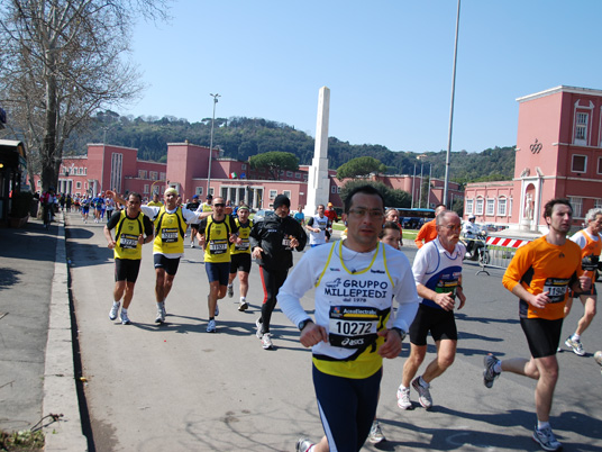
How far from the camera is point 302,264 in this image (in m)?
3.13

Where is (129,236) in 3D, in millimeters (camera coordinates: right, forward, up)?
(-2534, 7928, -158)

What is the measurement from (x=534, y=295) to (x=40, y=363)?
483cm

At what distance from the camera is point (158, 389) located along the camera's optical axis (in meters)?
5.23

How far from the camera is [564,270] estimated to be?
14.5ft

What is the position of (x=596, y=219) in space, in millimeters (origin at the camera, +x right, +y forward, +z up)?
(4241, 7692, 88)

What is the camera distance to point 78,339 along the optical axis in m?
7.03

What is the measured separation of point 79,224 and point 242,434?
33.0m

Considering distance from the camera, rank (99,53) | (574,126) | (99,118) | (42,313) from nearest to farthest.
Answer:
(42,313) → (99,53) → (99,118) → (574,126)

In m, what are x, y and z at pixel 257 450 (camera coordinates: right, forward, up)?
(-0.32, 3.99, -1.67)

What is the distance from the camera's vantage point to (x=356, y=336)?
298 centimetres

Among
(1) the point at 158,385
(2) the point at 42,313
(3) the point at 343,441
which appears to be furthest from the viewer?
(2) the point at 42,313

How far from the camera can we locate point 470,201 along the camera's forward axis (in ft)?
231

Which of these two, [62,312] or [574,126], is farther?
[574,126]

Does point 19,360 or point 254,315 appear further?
point 254,315

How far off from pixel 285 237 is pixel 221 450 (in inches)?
143

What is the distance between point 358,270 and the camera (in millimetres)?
2997

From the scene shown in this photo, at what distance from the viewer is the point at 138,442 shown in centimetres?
409

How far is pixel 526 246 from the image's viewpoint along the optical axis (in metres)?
4.52

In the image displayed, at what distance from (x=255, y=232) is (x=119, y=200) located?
2332 millimetres

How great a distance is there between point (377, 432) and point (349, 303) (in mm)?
1696

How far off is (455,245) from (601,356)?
2.29 metres

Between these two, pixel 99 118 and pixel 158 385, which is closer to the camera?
pixel 158 385
